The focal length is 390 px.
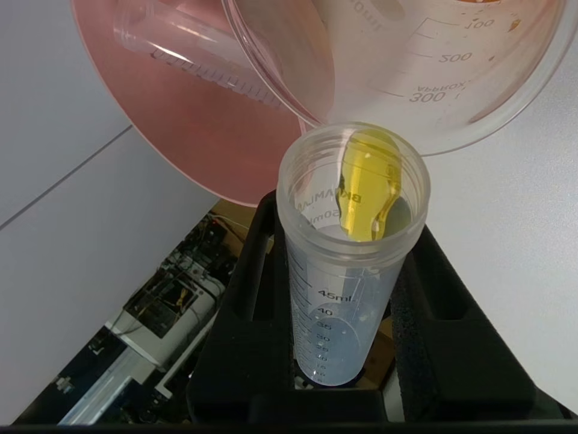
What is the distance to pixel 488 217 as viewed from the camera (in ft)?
0.805

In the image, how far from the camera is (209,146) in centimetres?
27.0

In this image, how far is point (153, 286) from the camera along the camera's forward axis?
8.531ft

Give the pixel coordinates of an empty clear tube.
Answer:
[192, 55]

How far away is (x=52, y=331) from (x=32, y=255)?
168 mm

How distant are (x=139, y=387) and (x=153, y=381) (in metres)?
0.087

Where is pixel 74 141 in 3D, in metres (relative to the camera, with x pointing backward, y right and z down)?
(-0.353, -0.192, -0.068)

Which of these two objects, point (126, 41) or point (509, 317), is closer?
point (126, 41)

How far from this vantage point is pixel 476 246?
0.888 feet

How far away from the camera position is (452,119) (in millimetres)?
98

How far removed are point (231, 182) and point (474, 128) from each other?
189 millimetres

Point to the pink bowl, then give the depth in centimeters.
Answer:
(192, 139), 26.9 centimeters

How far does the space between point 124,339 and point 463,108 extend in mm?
2763

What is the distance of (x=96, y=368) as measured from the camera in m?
2.542

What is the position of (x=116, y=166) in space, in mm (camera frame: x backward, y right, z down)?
(-431, -188, -56)

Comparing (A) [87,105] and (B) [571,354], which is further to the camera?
(A) [87,105]

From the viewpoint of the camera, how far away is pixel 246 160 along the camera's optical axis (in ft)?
0.864

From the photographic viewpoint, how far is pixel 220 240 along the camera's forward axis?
2.733m

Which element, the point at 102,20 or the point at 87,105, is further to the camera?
the point at 87,105
